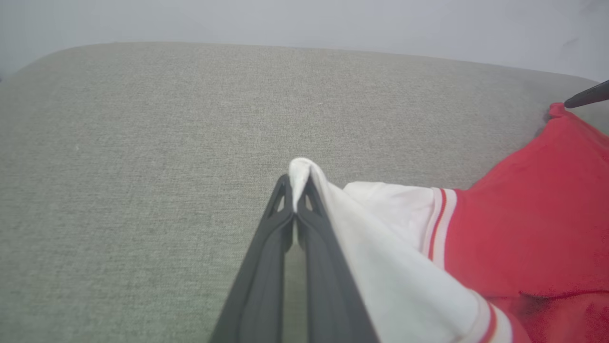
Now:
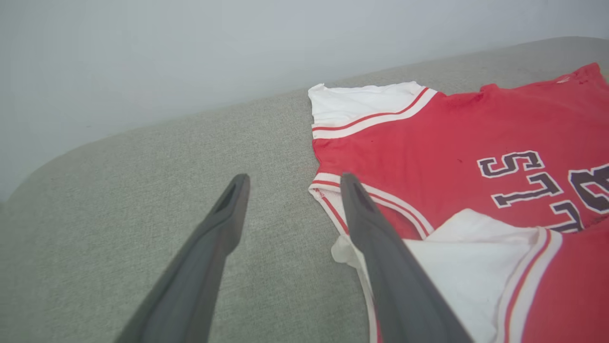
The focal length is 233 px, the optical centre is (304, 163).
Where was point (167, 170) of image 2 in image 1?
[168, 61]
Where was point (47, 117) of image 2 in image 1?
[84, 20]
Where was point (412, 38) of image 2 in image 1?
[426, 38]
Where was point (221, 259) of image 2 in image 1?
on the gripper
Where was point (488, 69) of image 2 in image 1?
[482, 66]
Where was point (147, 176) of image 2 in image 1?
[151, 61]
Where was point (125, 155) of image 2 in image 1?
[138, 48]
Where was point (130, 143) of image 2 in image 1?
[146, 43]
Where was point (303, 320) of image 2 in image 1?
[234, 164]
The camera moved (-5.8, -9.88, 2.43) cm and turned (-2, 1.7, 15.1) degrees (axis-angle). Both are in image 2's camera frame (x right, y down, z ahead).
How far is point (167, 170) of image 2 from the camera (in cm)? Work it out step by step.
In image 1: (168, 61)
Lens distortion: small
Without the rotation = (168, 61) rotated by (2, -1.7, -15.1) degrees = (133, 91)
Parallax in y = 91 − 170 = -79 px
Pixels from centre = 91 − 163 = -72 px
Depth = (focal length × move down − pixels from centre × move ahead) ÷ parallax = (233 × (-9.88) − (-72) × 2.43) ÷ (-79) = (-2302.04 − (-174.96)) ÷ (-79) = -2127.08 ÷ (-79) = 26.9 cm
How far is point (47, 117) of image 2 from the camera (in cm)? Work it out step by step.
In image 1: (84, 20)
Lens distortion: too large to triangulate
Estimated depth ≈ 41.6 cm
